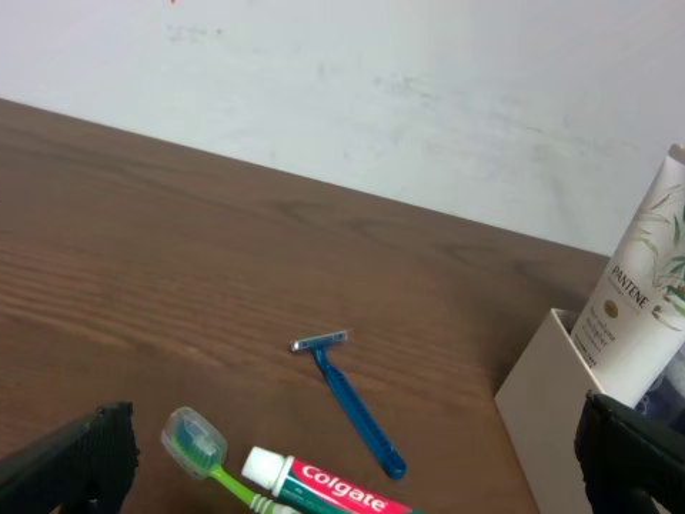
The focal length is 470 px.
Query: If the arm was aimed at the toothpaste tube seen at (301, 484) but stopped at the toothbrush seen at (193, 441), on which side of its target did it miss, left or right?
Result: left
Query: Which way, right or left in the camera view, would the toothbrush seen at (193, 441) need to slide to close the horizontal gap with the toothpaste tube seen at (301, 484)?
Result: right
